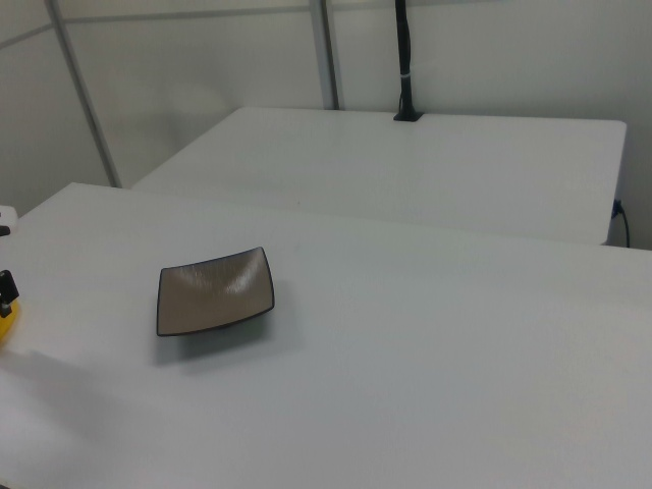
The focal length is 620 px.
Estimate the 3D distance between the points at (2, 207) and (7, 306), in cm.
18.6
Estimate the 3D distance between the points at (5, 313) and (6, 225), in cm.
18.9
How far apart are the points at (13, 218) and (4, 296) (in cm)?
14.7
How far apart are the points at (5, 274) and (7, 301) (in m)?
0.051
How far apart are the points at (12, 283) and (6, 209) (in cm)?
13.5
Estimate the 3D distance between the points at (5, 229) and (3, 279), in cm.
9.6
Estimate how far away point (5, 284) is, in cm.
110.9
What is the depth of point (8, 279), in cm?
110.7
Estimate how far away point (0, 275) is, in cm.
109.4
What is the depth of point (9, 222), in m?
1.066
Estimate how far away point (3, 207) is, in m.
1.096
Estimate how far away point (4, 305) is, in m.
1.136
